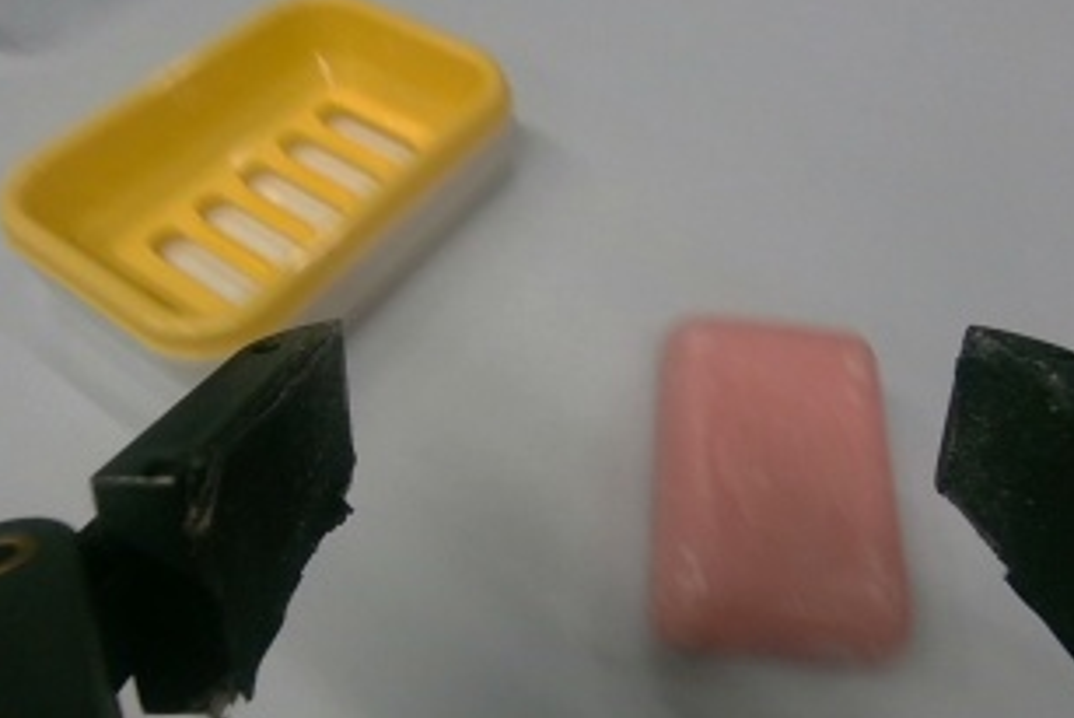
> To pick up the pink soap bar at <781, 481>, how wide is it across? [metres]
0.052
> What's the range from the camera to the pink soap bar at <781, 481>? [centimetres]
16.3
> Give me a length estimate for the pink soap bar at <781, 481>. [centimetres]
7.6
